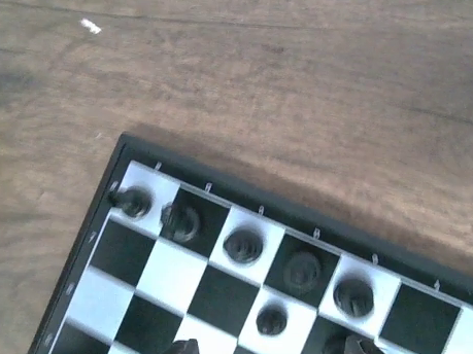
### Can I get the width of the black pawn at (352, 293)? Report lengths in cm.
1.9

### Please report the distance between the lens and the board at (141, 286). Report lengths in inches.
8.7

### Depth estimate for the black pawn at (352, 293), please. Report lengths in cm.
19.8

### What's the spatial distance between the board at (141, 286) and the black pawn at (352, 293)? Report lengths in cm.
11.3

